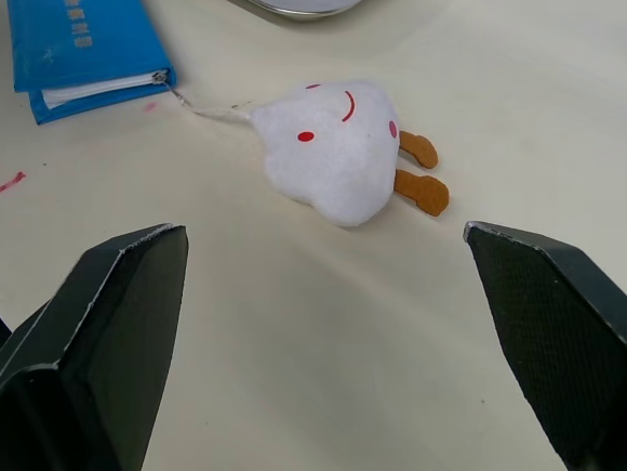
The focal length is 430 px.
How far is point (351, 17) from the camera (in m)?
0.31
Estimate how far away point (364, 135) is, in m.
0.19
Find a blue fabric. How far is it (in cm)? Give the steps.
Location: (82, 29)
Opposite edges: (12, 40), (141, 5)
Size in pixels = sqrt((141 - 12)**2 + (40 - 5)**2) = 134 px
True size ~ 8.1 cm
Distance from the camera = focal length * true size / size in pixels = 430 * 8.1 / 134 = 26.0 cm
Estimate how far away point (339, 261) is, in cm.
19.5
